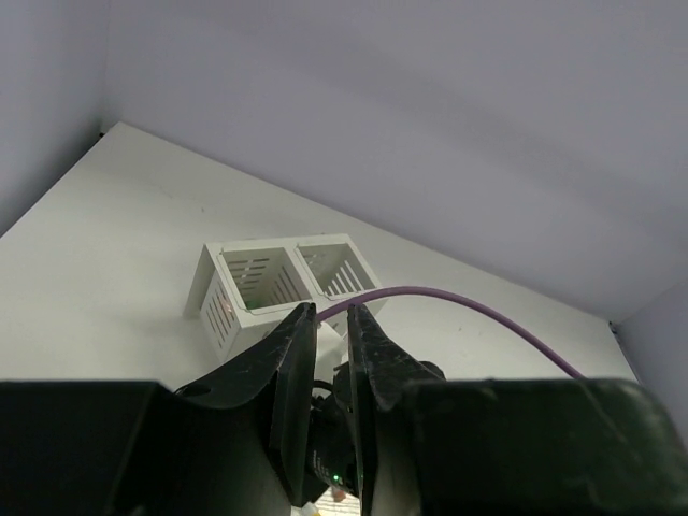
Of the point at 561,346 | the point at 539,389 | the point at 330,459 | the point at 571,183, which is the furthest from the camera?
the point at 561,346

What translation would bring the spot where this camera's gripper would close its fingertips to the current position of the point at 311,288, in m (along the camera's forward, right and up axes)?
(0.303, -0.033, -0.010)

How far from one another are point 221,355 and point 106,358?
11.9cm

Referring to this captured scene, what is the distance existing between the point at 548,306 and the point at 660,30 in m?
0.536

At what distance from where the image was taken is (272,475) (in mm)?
71

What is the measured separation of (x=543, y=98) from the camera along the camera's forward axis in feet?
2.196

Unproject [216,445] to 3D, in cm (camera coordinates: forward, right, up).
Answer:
(5.1, -1.6, -2.2)

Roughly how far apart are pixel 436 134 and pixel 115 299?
21.56 inches

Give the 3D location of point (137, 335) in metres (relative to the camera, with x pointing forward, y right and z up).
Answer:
(0.462, -0.232, -0.079)

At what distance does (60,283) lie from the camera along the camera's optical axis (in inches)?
18.20

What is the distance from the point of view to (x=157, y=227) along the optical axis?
58.0 cm

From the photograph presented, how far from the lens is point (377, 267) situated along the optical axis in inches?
29.09

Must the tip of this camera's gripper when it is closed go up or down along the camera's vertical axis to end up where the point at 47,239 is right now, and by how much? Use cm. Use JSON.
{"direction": "up", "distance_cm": 4.6}

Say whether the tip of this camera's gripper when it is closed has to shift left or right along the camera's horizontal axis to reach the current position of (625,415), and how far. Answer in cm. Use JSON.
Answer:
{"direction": "right", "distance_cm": 2.8}

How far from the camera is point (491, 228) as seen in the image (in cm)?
84.8

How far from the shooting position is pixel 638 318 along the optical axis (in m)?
0.995

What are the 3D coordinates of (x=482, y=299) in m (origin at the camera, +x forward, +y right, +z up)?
(0.817, 0.263, -0.069)

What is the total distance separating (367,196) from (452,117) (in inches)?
8.15

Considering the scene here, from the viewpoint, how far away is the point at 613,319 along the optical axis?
1028 millimetres

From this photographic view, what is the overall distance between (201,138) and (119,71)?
0.501ft

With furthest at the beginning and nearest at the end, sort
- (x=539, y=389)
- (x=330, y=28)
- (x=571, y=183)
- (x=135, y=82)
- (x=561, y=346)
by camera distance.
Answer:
(x=561, y=346), (x=571, y=183), (x=135, y=82), (x=330, y=28), (x=539, y=389)

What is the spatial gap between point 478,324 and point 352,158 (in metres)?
0.373

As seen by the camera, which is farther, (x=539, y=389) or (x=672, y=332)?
(x=672, y=332)

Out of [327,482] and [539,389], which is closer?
[539,389]

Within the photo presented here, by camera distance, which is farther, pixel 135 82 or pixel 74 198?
pixel 135 82

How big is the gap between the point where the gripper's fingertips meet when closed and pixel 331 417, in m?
0.212

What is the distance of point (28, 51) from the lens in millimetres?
445
